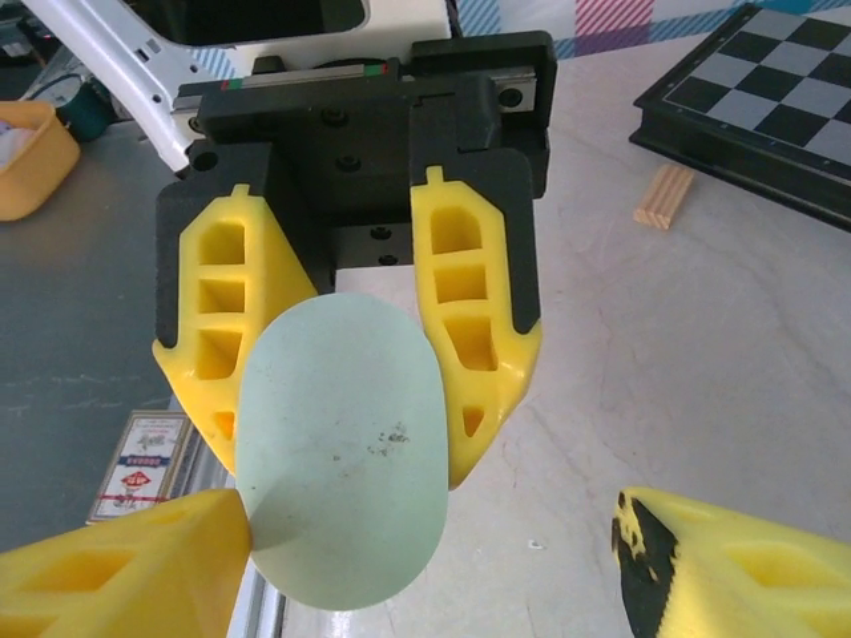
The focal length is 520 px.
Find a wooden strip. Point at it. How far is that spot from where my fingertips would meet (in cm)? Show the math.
Where the fingertips would meet: pixel (427, 517), depth ≈ 9.3 cm
Wooden strip: pixel (661, 197), depth ≈ 43.5 cm
Forward = object depth − fingertip depth = 43.5 − 9.3 = 34.2 cm
Right of the fingertips ≈ 20.1 cm
Down from the fingertips ≈ -13.9 cm
Total distance = √(forward² + right² + down²) = √(34.2² + 20.1² + (-13.9)²) = 42.0 cm
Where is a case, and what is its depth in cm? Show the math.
Pixel: (339, 452)
Edges: (341, 294), (341, 610)
Size in pixels = 610 − 294 = 316 px
Actual size ≈ 5.8 cm
Depth = focal length × actual size / size in pixels = 520 × 5.8 / 316 = 9.5 cm
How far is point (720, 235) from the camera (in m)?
0.420
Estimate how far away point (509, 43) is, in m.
0.133
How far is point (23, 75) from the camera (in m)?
0.959
